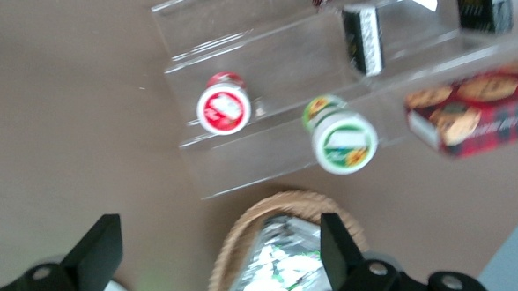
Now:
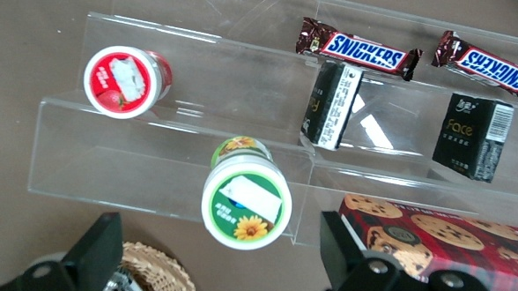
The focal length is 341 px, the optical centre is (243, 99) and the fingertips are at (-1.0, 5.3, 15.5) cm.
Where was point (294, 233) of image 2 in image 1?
[384, 136]
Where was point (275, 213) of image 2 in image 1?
[365, 141]
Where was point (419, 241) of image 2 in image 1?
[469, 104]
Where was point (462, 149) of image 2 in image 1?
[479, 15]
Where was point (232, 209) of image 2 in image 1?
[338, 153]
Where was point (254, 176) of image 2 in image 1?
[342, 128]
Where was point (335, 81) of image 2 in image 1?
[358, 27]
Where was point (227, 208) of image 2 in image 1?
[335, 154]
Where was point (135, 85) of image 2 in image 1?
[234, 108]
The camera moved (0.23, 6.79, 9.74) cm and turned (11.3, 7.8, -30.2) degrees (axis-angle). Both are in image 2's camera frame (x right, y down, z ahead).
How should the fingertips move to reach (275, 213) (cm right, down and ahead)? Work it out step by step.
Match in image 1: (365, 141)
Lens distortion: small
Corrected for the turn = (365, 141) rotated by (-11.3, -7.8, 30.2) degrees = (267, 253)
Parallax in y = 253 − 213 = 40 px
Pixels from centre = 253 − 99 = 154 px
Depth = (focal length × move down − pixels from centre × move ahead) / parallax = (341 × 6.79 − 154 × 9.74) / 40 = (2315.39 − 1499.96) / 40 = 815.43 / 40 = 20.4 cm
Right of the camera = (x − centre x) × depth / focal length = (275 − 243) × 20.4 / 341 = 1.9 cm
Down from the camera = (y − centre y) × depth / focal length = (213 − 99) × 20.4 / 341 = 6.8 cm
Offset = (right, down, depth) − fingertips = (1.9, 6.8, 20.4) − (-1.0, 5.3, 15.5) = (2.9, 1.5, 4.9) cm
Between the fingers? no
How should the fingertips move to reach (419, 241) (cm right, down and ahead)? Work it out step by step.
Match in image 1: (469, 104)
Lens distortion: small
Corrected for the turn = (469, 104) rotated by (-11.3, -7.8, 30.2) degrees = (370, 267)
Parallax in x = 370 − 419 = -49 px
Pixels from centre = 370 − 243 = 127 px
Depth = (focal length × move right − pixels from centre × move ahead) / parallax = (341 × 0.23 − 127 × 9.74) / (-49) = (78.43 − 1236.98) / (-49) = -1158.55 / (-49) = 23.6 cm
Right of the camera ≈ 12.3 cm
Down from the camera ≈ 10.0 cm
Offset = (right, down, depth) − fingertips = (12.3, 10.0, 23.6) − (-1.0, 5.3, 15.5) = (13.3, 4.7, 8.1) cm
Between the fingers? no
